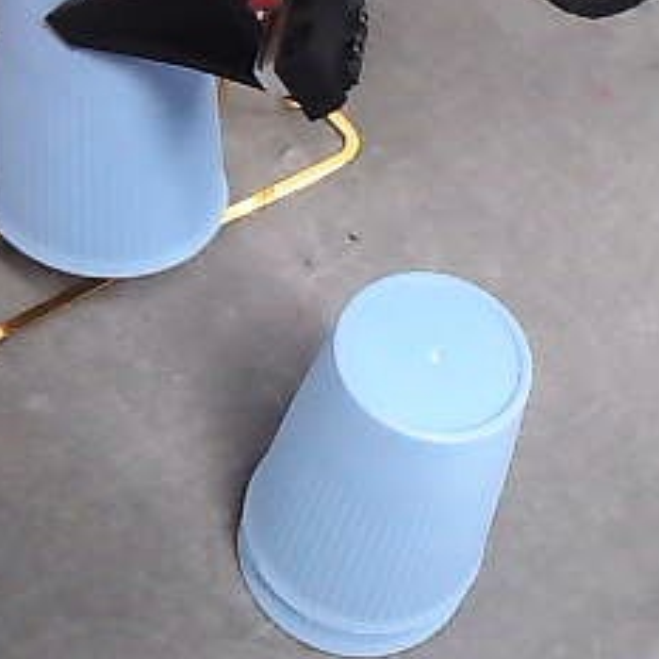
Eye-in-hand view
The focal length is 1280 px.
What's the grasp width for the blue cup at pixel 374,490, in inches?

about 2.8 inches

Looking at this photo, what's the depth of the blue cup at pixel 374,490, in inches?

about 14.5 inches

